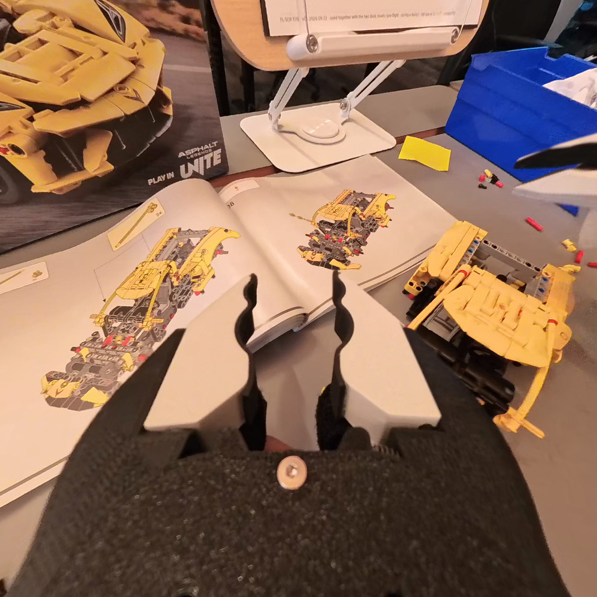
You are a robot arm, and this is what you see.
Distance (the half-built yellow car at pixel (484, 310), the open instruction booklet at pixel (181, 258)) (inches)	9.4
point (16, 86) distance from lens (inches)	7.1
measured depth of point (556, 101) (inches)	12.6
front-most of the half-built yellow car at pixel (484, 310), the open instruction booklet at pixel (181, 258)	half-built yellow car
